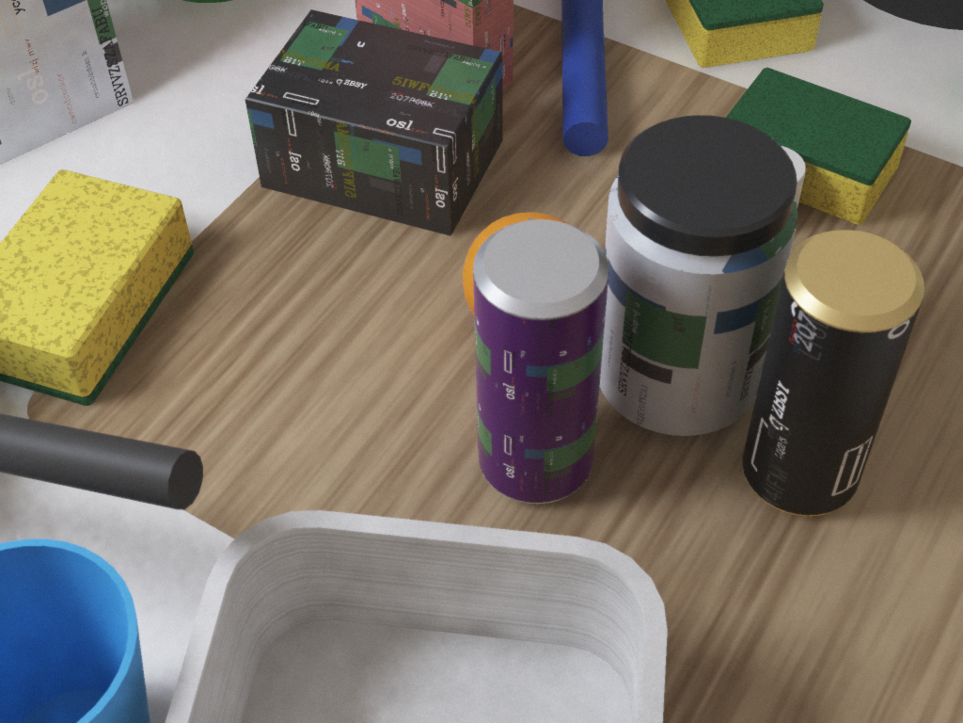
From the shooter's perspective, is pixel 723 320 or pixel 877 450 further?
pixel 877 450

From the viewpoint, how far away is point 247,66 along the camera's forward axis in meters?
0.83

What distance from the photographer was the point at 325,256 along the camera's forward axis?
72.6 cm

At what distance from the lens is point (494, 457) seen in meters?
0.61

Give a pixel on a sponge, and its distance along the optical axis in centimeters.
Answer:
(828, 140), 72.6 centimeters

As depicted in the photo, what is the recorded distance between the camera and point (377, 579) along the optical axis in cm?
55.5

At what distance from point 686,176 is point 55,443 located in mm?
269

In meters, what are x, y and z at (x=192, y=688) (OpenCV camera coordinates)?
(-0.102, 0.115, 0.488)

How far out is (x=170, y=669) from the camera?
1.891 ft

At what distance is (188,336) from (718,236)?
11.18 inches

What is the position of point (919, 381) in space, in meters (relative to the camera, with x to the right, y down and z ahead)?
(0.211, 0.010, 0.667)

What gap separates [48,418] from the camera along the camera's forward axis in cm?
66.0

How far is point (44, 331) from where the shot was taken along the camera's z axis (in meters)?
0.64

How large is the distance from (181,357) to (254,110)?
13.5 cm

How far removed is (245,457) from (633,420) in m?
0.18

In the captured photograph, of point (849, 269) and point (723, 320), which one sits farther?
point (723, 320)

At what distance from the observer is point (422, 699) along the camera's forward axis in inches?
22.11

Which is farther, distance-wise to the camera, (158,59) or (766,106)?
(158,59)
